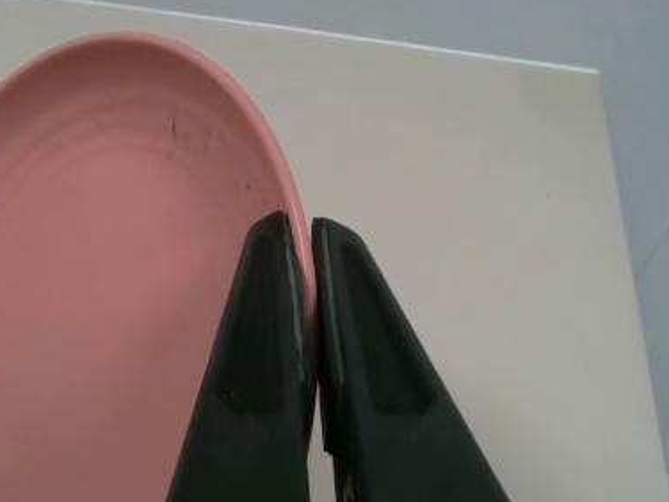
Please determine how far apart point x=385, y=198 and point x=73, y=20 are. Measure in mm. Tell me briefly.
approx 470 millimeters

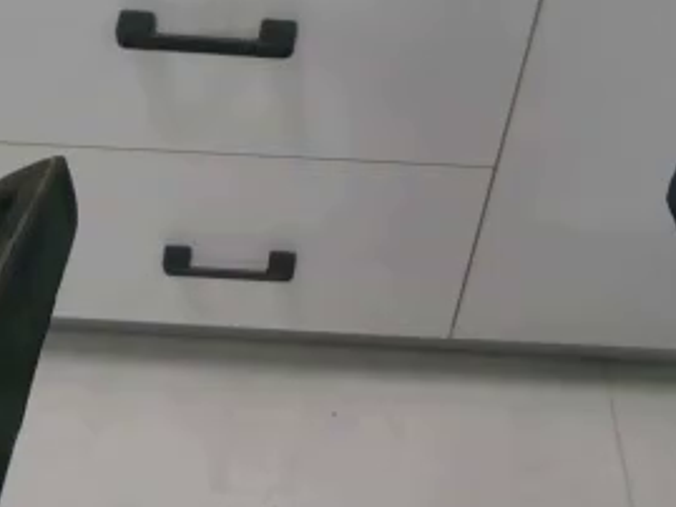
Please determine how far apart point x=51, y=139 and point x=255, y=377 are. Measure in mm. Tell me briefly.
approx 342 millimeters

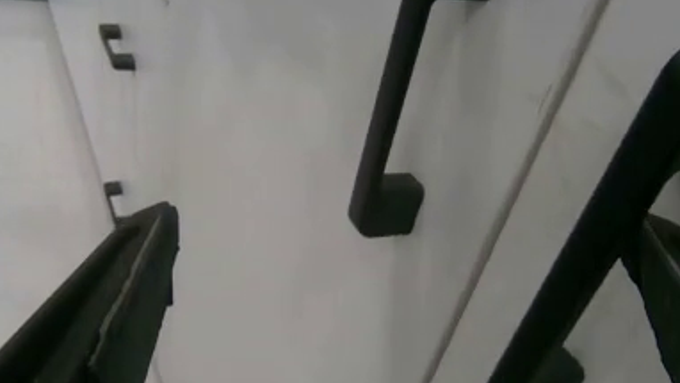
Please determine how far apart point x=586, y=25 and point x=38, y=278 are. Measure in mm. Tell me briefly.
approx 970 millimeters

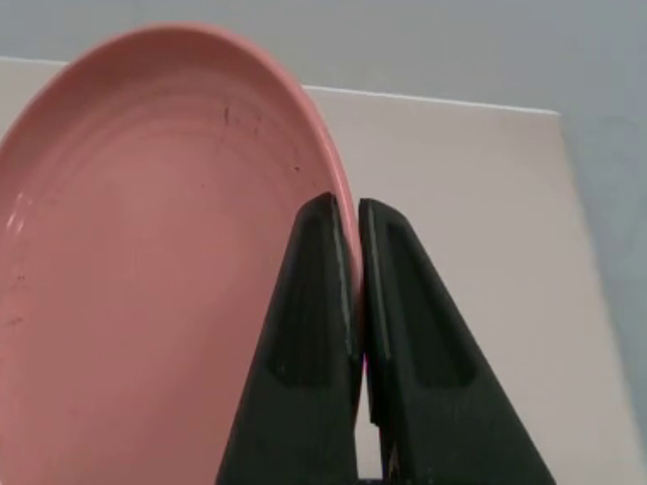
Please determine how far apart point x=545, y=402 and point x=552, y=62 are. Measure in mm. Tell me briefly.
approx 460 millimeters

